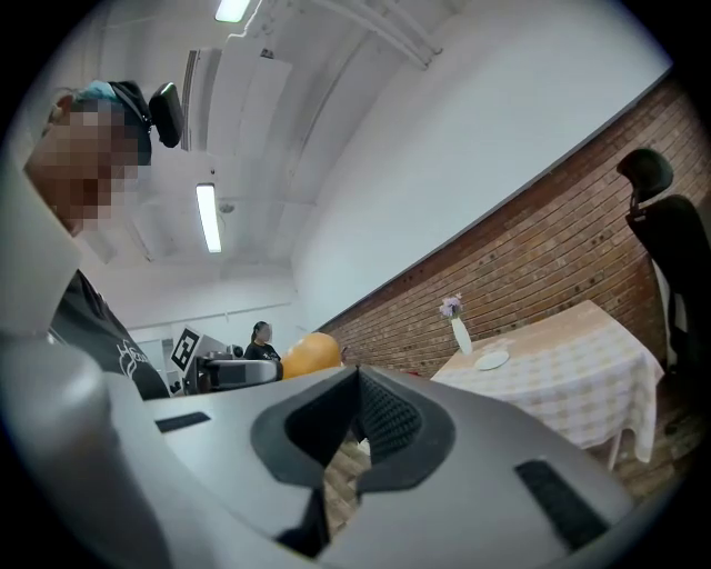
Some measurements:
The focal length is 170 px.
What is the direct line distance between the spot at pixel x=469, y=389 and the spot at pixel x=279, y=200, in m? Tell me briefly. -> They're about 2.86 m apart.
Find the real distance, not the image one, between the spot at pixel x=206, y=293 and the spot at pixel x=401, y=191. Measure in m. Tell me briefly. -> Looks like 3.63 m.
Is the spot at pixel x=434, y=152 or the spot at pixel x=363, y=127 the nearer one? Tell me briefly. -> The closer one is the spot at pixel x=434, y=152.
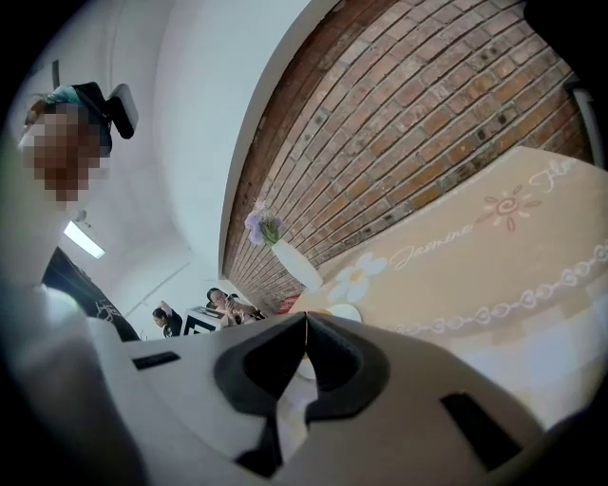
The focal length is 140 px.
What is the direct line distance between the spot at pixel x=416, y=312 and the spot at pixel x=232, y=276, in m? Tell me briefly. -> They're about 2.69 m apart.
Find the real distance, not the image one, between the spot at pixel x=218, y=137 and the spot at pixel x=371, y=197. Measure in m. Tell me briefly. -> Looks like 0.79 m.
Is the spot at pixel x=303, y=298 or the spot at pixel x=232, y=276 the nearer one? Tell me briefly. -> The closer one is the spot at pixel x=303, y=298.
